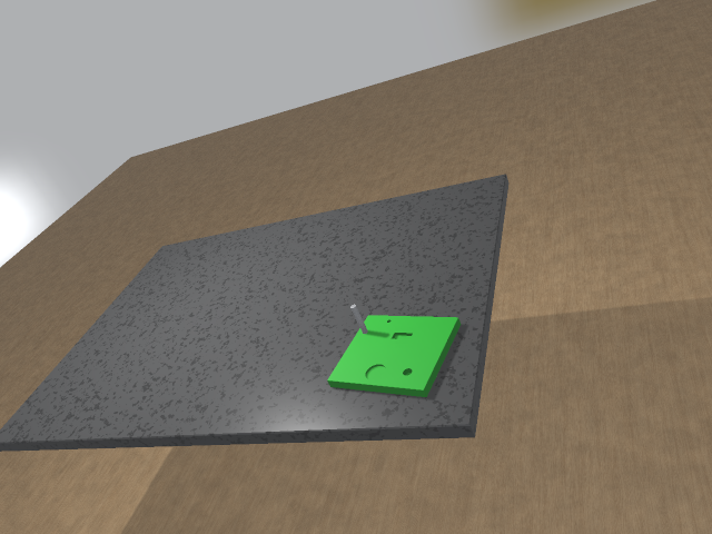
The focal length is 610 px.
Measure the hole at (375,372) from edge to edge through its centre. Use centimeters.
around 3.7 centimeters
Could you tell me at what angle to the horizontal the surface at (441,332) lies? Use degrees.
around 0 deg
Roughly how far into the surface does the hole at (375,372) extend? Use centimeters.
around 0.4 centimeters
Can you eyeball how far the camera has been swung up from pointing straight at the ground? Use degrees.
around 60 deg
